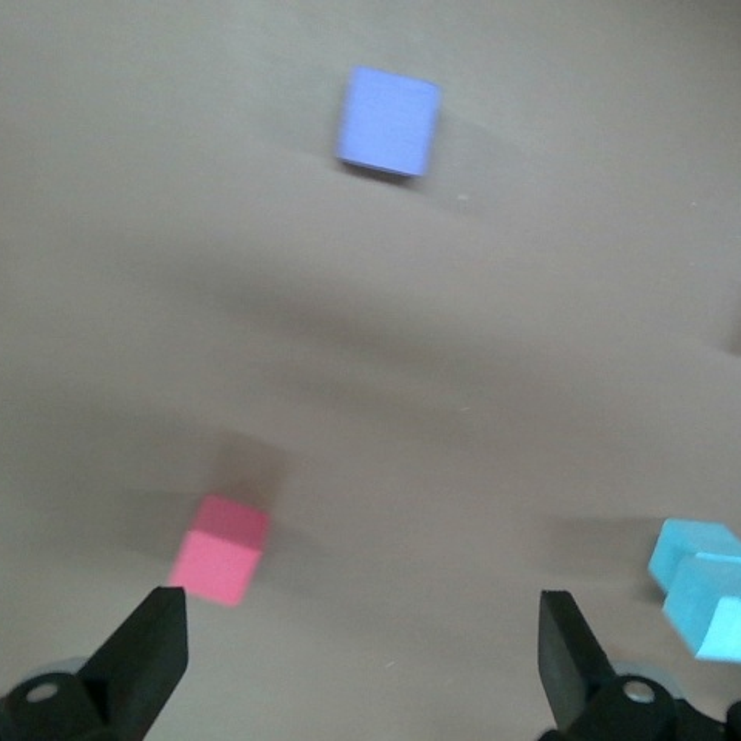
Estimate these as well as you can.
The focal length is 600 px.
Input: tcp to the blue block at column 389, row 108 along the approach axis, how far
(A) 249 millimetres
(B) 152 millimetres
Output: (A) 249 millimetres
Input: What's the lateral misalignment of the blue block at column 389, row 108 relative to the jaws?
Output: 1 millimetre to the right
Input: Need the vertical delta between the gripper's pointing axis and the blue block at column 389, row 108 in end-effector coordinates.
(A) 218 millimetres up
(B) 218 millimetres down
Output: (A) 218 millimetres up
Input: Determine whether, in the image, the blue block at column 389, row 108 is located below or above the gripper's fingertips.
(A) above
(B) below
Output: (A) above
